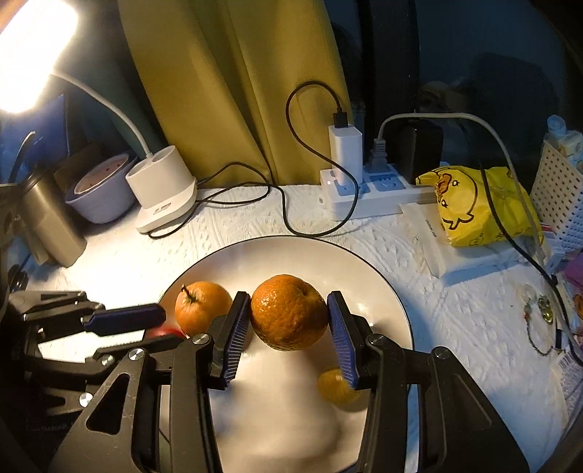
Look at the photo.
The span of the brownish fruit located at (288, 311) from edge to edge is 3.9cm.
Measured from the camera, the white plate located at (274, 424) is 10.0cm away.
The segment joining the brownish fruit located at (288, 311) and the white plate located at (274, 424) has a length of 7.8cm.
